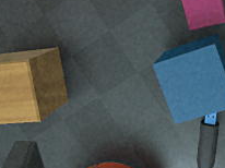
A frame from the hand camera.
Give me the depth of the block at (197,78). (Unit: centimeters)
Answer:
22.4 cm.
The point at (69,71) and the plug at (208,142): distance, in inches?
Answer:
5.0 in.
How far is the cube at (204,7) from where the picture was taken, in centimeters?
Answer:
22.5 cm.
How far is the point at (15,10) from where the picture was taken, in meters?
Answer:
0.303 m.
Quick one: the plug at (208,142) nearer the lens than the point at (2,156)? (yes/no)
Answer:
Yes.
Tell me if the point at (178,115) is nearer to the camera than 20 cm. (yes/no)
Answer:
No.
